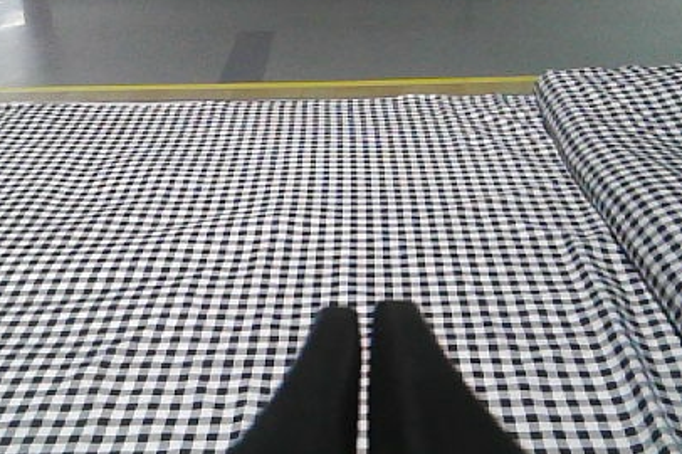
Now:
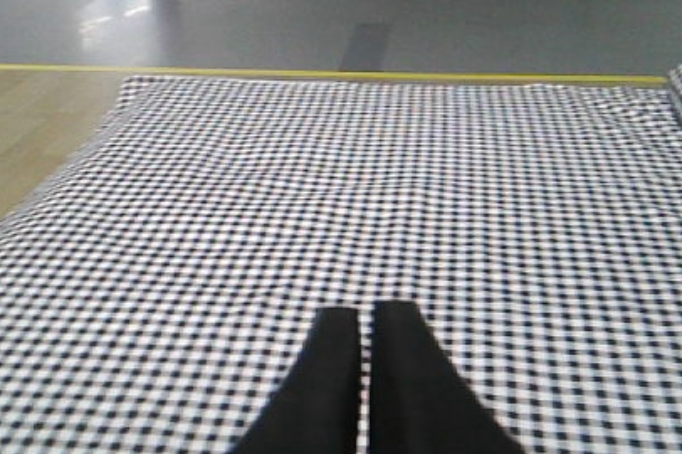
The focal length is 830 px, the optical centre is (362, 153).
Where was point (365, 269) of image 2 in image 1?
[222, 311]
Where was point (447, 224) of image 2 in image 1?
[313, 253]
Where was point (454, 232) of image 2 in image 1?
[320, 262]
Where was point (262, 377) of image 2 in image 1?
[98, 449]
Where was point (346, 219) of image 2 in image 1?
[205, 255]
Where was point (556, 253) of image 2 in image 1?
[425, 278]
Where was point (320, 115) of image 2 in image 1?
[182, 139]
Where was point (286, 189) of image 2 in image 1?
[140, 225]
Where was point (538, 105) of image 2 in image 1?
[410, 117]
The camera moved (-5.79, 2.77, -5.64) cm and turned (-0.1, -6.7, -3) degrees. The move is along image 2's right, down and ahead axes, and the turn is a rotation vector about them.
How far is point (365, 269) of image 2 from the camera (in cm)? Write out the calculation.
Same point in image 1: (222, 311)
Lens distortion: small
Without the rotation = (222, 311) rotated by (0.1, 6.7, 3) degrees = (312, 302)
Parallax in x = 312 − 365 = -53 px
Pixels from centre = 312 − 362 = -50 px
Depth = (focal length × move right − pixels from centre × move ahead) ÷ parallax = (830 × (-5.79) − (-50) × (-5.64)) ÷ (-53) = (-4805.7 − 282) ÷ (-53) = -5087.7 ÷ (-53) = 96.0 cm
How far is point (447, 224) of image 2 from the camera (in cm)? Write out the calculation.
Same point in image 1: (313, 253)
Lens distortion: small
Without the rotation = (313, 253) rotated by (0.1, 6.7, 3) degrees = (405, 251)
Parallax in x = 405 − 447 = -42 px
Pixels from centre = 405 − 362 = 43 px
Depth = (focal length × move right − pixels from centre × move ahead) ÷ parallax = (830 × (-5.79) − 43 × (-5.64)) ÷ (-42) = (-4805.7 − (-242.52)) ÷ (-42) = -4563.18 ÷ (-42) = 108.6 cm
